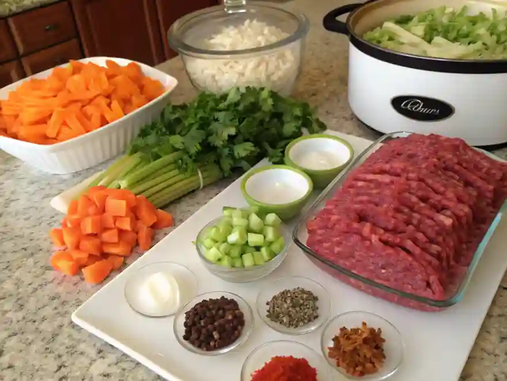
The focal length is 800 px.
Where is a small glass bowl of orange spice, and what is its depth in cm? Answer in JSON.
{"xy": [362, 346], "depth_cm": 73.1}
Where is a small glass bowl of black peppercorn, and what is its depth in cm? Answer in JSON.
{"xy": [213, 323], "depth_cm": 76.5}
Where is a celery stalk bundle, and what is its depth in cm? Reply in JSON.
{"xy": [209, 143], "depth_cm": 95.6}
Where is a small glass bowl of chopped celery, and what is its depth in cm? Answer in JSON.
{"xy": [243, 245], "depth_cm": 82.9}
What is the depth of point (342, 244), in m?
0.79
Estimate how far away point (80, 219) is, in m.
0.87
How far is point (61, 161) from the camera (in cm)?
97.7
